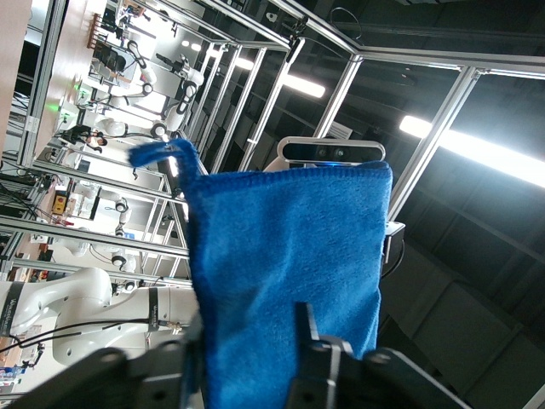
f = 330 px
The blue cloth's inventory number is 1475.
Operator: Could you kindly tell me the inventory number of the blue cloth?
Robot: 1475
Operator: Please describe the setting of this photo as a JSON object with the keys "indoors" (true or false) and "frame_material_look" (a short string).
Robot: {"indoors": true, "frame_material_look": "silver metal"}
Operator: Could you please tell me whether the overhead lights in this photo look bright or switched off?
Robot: Bright and switched on
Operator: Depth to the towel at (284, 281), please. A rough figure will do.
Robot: 6 inches
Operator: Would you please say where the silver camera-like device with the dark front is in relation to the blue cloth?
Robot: The silver device is just above the top edge of the blue cloth, partly behind it.
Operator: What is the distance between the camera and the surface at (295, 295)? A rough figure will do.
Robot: 7 inches
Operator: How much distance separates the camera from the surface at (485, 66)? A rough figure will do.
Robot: 42 inches
